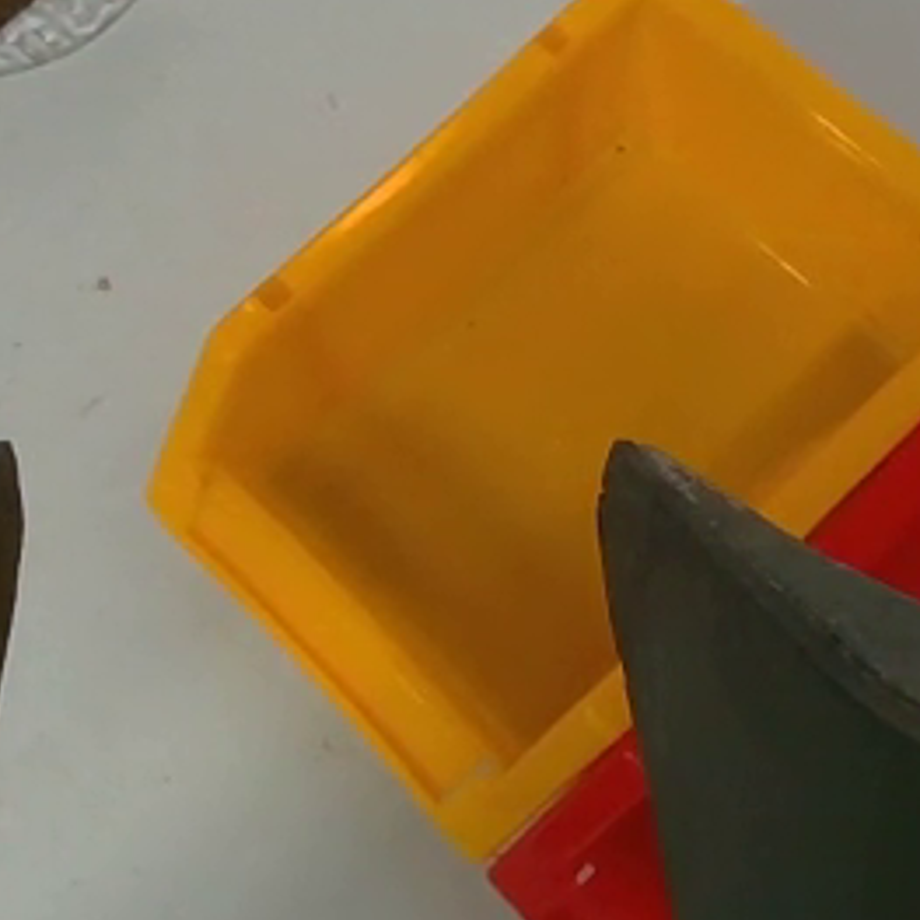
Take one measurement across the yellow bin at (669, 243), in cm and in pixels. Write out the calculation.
True size ≈ 18.0 cm
Edge pixels: (298, 653), (852, 99)
Size in pixels = √((852 - 298)² + (653 - 99)²) = 783 px
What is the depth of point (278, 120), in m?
0.41
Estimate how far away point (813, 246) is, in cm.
35.1
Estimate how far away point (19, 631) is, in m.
0.37
